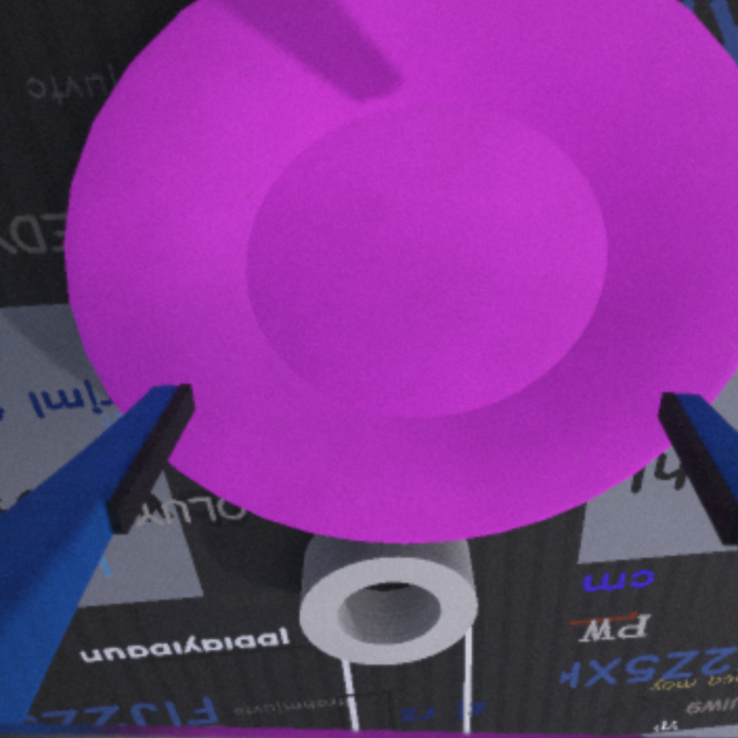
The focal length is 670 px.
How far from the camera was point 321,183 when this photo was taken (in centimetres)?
14.3

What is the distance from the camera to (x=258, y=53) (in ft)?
0.38

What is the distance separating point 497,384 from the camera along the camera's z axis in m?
0.18

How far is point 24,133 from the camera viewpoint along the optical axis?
14.0cm

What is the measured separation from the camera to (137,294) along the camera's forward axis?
0.487ft

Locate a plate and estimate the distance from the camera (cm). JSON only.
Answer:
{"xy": [424, 229], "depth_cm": 15.0}

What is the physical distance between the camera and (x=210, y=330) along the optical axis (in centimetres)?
16.1

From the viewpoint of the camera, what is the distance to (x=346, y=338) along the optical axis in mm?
169

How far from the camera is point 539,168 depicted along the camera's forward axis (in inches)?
5.55
